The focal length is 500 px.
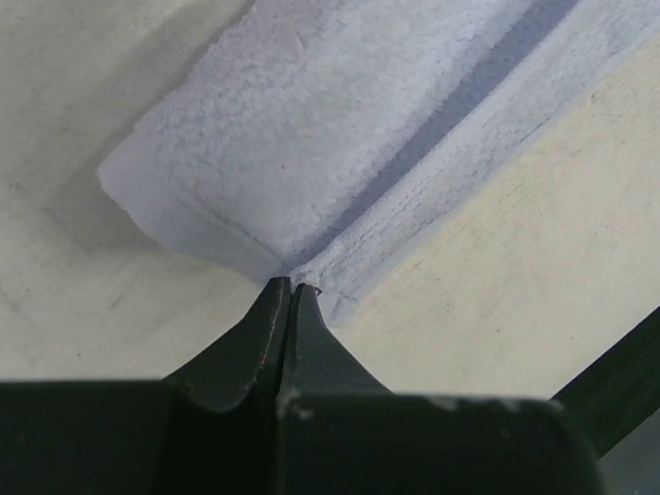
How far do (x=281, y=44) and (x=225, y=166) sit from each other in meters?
0.038

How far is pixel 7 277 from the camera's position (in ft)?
0.451

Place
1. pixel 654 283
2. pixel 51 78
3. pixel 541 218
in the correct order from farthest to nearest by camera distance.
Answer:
pixel 654 283 > pixel 541 218 > pixel 51 78

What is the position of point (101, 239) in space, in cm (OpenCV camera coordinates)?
(-6.7, -0.2, 14.4)

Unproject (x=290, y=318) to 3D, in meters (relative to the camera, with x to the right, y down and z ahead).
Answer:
(-0.009, 0.016, 0.111)

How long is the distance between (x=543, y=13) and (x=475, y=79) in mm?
30

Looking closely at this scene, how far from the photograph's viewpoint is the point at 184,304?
0.168 m

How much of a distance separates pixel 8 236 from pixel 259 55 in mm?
85

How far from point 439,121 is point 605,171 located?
0.105 meters

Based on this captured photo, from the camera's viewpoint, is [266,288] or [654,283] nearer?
[266,288]

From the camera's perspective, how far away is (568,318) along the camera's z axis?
0.280m

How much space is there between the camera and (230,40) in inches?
5.16

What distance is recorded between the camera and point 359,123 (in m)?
0.157

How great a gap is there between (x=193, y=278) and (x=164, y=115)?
5.5 centimetres

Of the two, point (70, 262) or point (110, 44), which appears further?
point (70, 262)

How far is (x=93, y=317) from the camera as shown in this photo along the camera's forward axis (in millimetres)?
156

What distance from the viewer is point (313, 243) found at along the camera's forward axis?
172 mm

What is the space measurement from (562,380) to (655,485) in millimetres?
315

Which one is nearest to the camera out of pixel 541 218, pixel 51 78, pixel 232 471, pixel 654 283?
pixel 232 471

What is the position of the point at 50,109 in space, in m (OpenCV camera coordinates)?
(-0.070, -0.035, 0.121)

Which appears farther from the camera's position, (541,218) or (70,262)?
(541,218)

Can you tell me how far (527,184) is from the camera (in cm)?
20.9

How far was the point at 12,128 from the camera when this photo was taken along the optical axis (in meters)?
0.119
